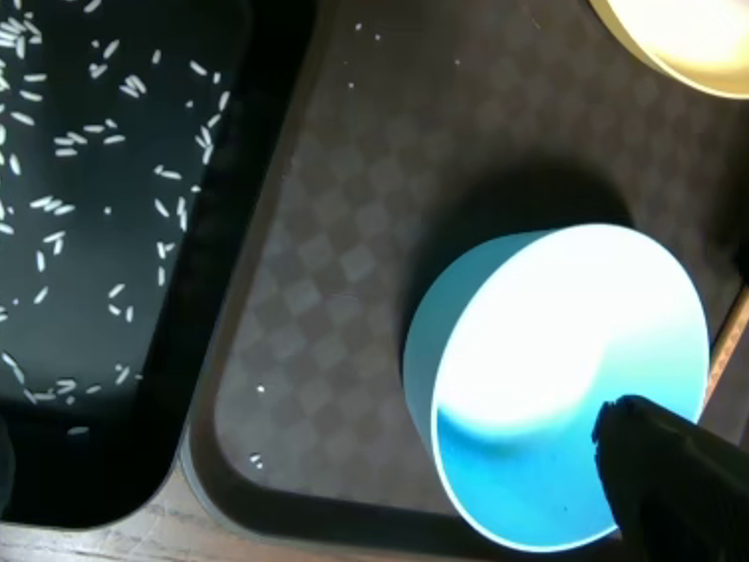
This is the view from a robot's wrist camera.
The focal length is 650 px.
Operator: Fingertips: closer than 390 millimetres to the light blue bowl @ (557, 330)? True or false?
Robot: True.
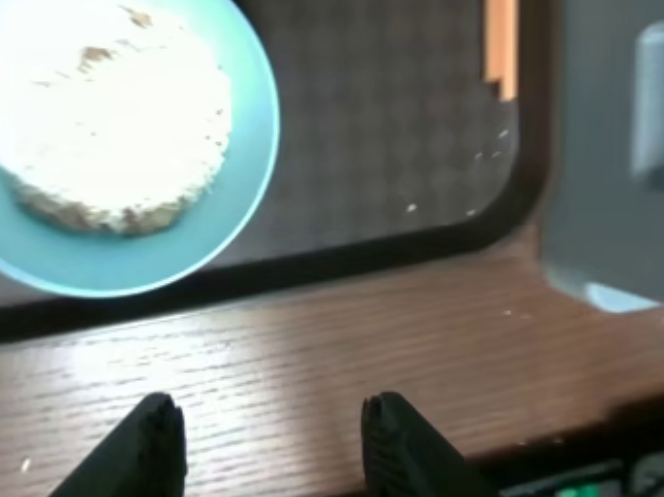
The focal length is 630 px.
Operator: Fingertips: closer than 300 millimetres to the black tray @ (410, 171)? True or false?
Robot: True.
